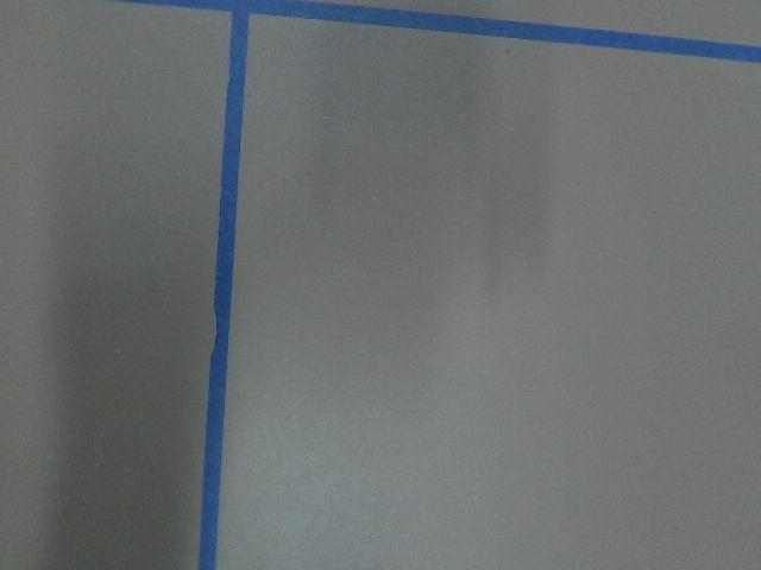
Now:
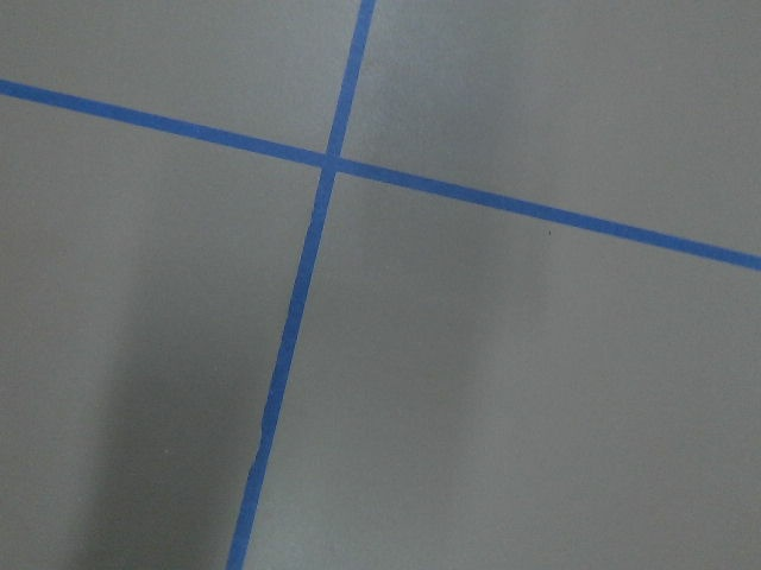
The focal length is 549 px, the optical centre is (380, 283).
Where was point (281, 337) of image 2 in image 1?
[219, 214]
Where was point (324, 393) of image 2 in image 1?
[276, 267]
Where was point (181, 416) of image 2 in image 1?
[127, 311]
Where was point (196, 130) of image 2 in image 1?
out of view
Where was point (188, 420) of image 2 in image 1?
[136, 315]
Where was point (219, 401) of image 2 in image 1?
[165, 291]
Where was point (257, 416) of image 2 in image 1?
[208, 300]
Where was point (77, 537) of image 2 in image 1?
[47, 445]
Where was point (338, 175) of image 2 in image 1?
[252, 17]
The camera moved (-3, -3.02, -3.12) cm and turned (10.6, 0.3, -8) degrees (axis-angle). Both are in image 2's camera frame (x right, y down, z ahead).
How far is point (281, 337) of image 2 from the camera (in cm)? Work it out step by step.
Match in image 1: (219, 214)
Lens distortion: small
Corrected for the turn = (219, 214) rotated by (-10.6, -0.3, 8) degrees = (221, 294)
Parallax in x = 221 - 281 = -60 px
Pixels from centre = 221 - 380 = -159 px
Depth = (focal length * move right - pixels from centre * move ahead) / parallax = (549 * (-3) - (-159) * (-3.12)) / (-60) = (-1647 - 496.08) / (-60) = -2143.08 / (-60) = 35.7 cm
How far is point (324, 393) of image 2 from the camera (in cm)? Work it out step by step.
Match in image 1: (276, 267)
Lens distortion: small
Corrected for the turn = (276, 267) rotated by (-10.6, -0.3, 8) degrees = (268, 354)
Parallax in x = 268 - 324 = -56 px
Pixels from centre = 268 - 380 = -112 px
Depth = (focal length * move right - pixels from centre * move ahead) / parallax = (549 * (-3) - (-112) * (-3.12)) / (-56) = (-1647 - 349.44) / (-56) = -1996.44 / (-56) = 35.7 cm
